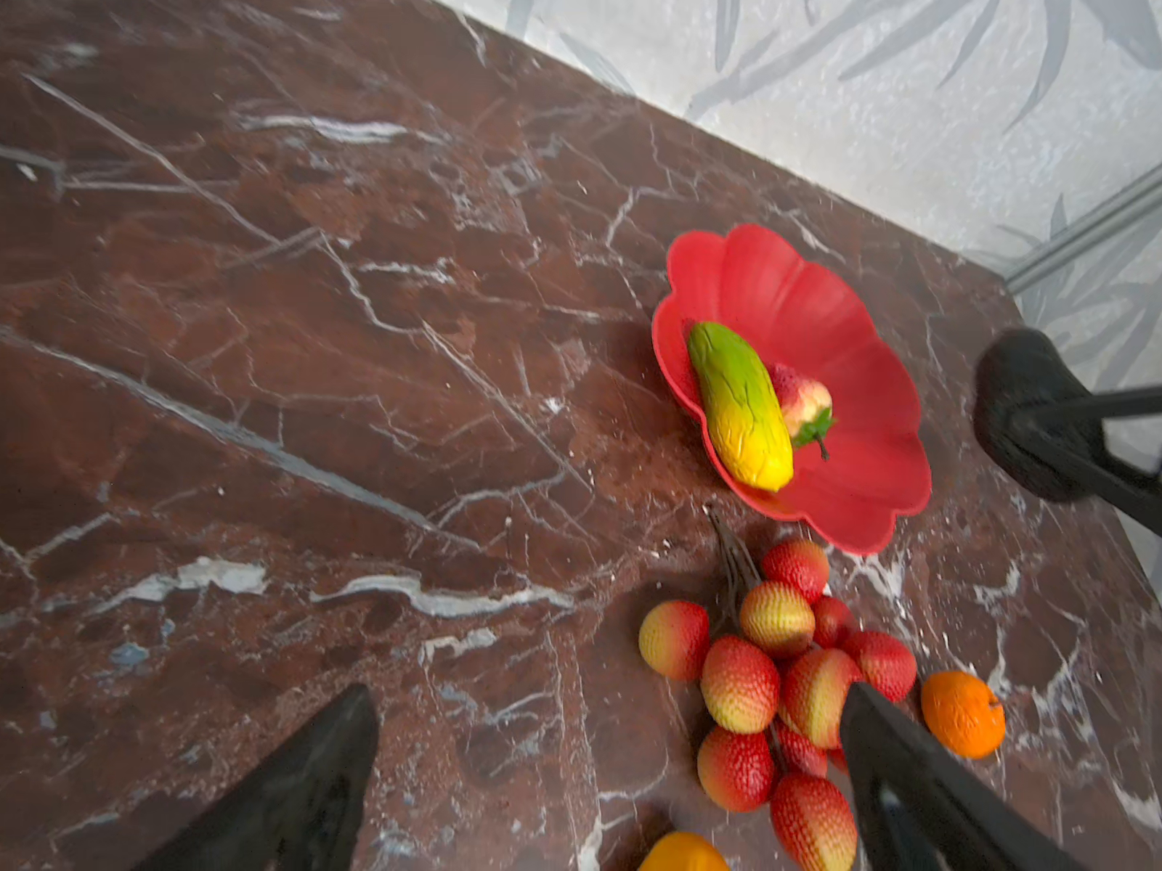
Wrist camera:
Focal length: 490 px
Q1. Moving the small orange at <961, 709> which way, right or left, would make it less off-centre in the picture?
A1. left

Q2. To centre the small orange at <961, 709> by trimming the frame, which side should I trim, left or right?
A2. left

